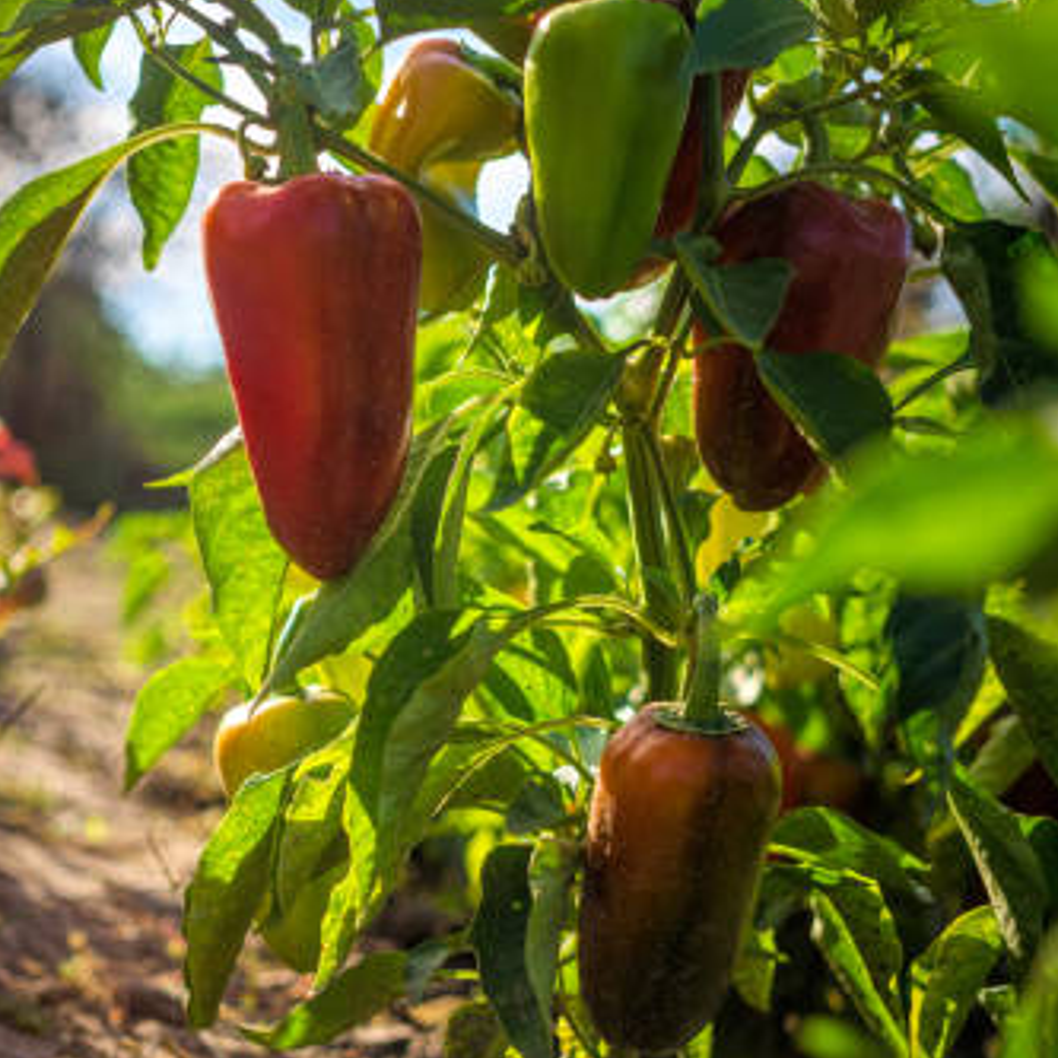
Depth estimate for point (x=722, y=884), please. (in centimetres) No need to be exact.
About 59 centimetres from the camera.
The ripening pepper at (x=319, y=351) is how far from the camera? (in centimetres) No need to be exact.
Close to 60 centimetres.
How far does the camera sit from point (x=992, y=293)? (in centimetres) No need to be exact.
About 56 centimetres from the camera.
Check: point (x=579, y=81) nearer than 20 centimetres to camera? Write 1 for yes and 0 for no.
0
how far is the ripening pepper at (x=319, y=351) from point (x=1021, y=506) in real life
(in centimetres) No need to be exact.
My estimate is 28 centimetres.
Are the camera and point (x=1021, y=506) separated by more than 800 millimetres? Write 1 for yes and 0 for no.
0
